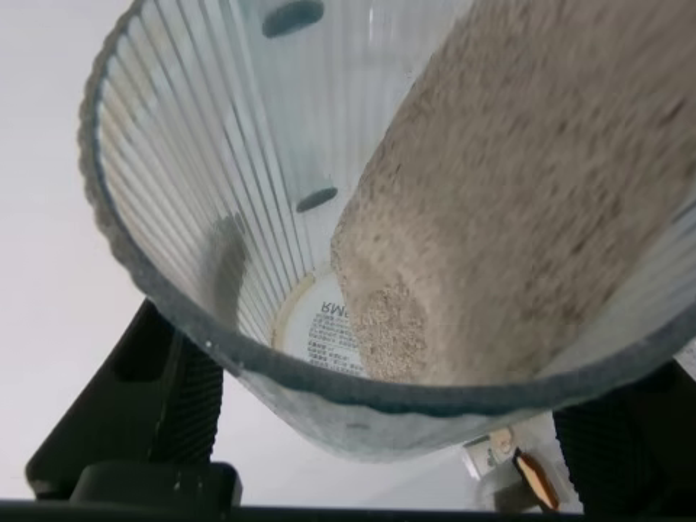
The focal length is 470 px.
Q1. Judging from the image, how far is pixel column 51, row 134 from pixel column 15, row 313, in mm? Digits only.
A1. 179

Q2. Camera distance of pixel column 106, row 479, in mm? Digits only.
A2. 60

Q3. Which is at less depth: pixel column 50, row 239 or pixel column 15, row 406?
A3. pixel column 50, row 239

Q4. How far off is pixel column 15, row 406 from pixel column 186, row 353, in mm? Digits only.
A4. 511

